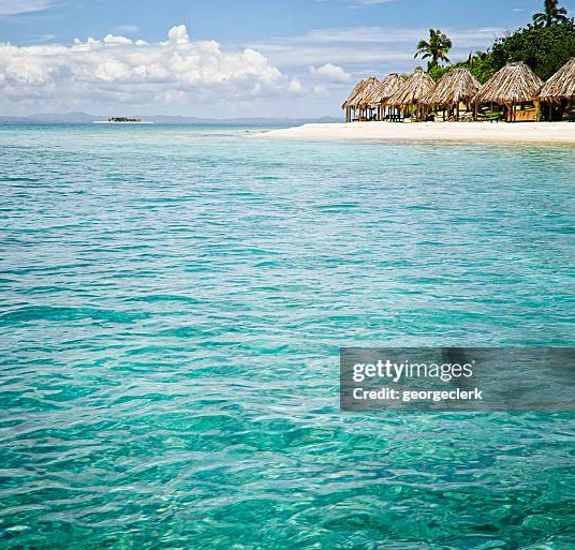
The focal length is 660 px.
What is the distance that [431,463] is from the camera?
3.90 meters

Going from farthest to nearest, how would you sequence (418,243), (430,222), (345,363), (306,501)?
(430,222), (418,243), (345,363), (306,501)

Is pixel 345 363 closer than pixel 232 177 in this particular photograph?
Yes

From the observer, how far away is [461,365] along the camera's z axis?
5.51 m

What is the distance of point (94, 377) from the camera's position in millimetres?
5170

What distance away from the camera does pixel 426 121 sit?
61.0 meters

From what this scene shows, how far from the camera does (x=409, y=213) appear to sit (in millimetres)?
13876

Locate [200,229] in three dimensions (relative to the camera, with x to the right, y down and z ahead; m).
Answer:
(-1.62, -0.83, 12.21)

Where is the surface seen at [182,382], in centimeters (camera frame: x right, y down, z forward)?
(-81, 83, 513)

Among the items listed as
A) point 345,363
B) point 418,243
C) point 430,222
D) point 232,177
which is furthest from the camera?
point 232,177

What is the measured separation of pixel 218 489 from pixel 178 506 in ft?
0.87

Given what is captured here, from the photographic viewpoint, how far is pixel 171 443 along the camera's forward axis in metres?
4.16

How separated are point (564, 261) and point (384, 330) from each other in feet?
13.7

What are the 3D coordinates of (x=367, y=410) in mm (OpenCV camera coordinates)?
(566, 957, 4686)

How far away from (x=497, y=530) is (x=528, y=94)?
48643mm

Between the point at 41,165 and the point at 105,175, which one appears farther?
the point at 41,165

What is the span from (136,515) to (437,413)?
2192 millimetres

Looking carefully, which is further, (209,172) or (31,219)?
(209,172)

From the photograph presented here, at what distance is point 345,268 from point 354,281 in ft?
2.47

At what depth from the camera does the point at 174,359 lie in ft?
18.3

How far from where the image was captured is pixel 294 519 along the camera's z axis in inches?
134

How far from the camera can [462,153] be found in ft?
104

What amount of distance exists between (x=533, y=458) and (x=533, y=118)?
57484 mm
